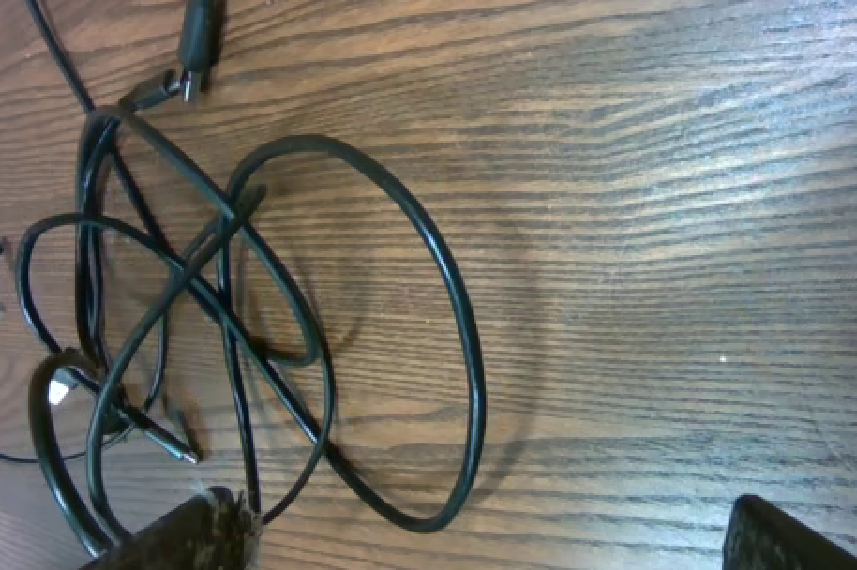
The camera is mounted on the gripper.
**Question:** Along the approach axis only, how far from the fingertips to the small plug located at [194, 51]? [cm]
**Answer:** Around 17.2 centimeters.

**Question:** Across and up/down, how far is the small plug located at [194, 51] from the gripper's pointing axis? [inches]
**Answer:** 4.5 inches to the left, 2.5 inches up.

